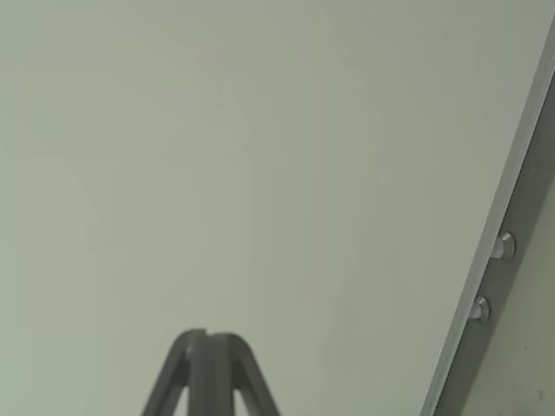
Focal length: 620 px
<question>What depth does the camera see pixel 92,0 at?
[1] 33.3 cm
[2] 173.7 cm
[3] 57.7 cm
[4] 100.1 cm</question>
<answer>[3] 57.7 cm</answer>
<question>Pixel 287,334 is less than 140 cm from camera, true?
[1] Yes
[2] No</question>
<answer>[1] Yes</answer>
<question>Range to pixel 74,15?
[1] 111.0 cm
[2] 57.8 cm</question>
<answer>[2] 57.8 cm</answer>
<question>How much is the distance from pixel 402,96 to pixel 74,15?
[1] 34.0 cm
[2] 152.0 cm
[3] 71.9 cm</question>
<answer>[1] 34.0 cm</answer>
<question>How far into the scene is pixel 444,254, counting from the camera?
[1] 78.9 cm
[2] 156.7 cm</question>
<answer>[1] 78.9 cm</answer>
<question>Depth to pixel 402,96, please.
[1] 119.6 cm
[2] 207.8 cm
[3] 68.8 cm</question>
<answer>[3] 68.8 cm</answer>
